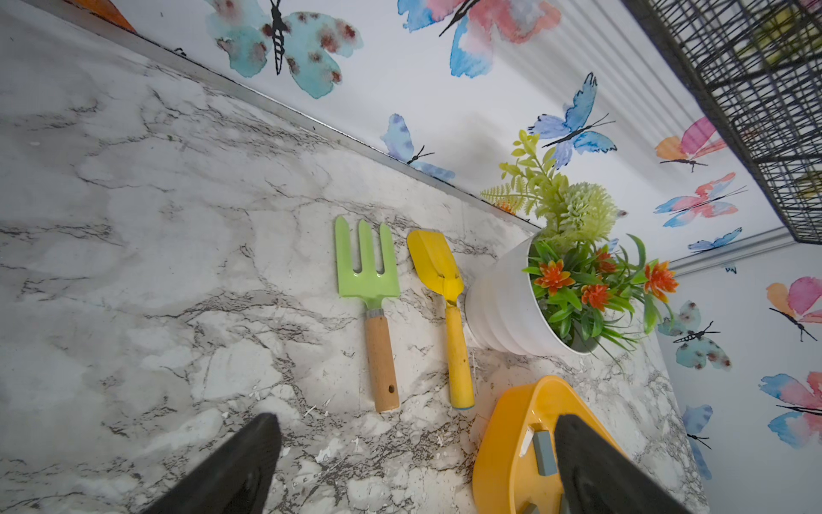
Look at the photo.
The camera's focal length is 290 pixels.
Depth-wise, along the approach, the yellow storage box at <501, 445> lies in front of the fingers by 11.7 cm.
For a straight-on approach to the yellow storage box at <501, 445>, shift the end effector 8.7 cm to the right and 19.5 cm down.
